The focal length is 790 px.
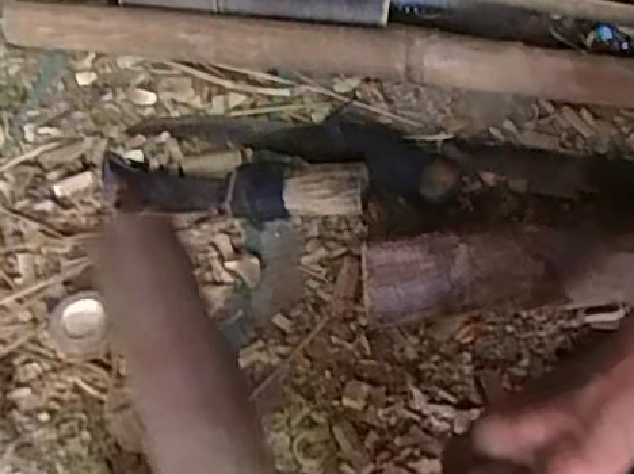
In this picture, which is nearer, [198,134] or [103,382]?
[103,382]

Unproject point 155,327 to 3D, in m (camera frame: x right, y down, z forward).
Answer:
(-0.077, 0.043, 0.383)

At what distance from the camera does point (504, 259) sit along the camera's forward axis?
0.554 m

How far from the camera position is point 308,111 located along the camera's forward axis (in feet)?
2.341

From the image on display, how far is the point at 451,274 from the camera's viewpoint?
0.555 m

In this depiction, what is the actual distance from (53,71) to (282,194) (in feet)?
0.951

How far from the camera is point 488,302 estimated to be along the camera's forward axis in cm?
56.1

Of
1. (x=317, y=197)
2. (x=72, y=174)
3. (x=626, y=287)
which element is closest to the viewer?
(x=626, y=287)

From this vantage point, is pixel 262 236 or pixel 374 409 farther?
pixel 262 236

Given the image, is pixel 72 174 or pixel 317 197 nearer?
pixel 317 197

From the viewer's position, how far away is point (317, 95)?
0.721 meters

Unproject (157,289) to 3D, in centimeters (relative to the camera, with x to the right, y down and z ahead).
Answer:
(-7.8, 2.5, 39.2)

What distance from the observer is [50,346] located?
61.0 cm

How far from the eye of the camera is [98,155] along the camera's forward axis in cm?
70.0

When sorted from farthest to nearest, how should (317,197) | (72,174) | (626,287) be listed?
(72,174) > (317,197) > (626,287)

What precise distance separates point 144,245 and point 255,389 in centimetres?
22.0

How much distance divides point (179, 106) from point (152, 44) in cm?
6.5

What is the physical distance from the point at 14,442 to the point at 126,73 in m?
0.349

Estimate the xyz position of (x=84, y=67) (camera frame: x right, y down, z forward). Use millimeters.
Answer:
(-224, -164, 759)

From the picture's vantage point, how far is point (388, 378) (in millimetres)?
585

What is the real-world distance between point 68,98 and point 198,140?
140 millimetres

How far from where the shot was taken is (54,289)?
2.071 ft

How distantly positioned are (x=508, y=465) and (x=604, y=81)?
38.7cm
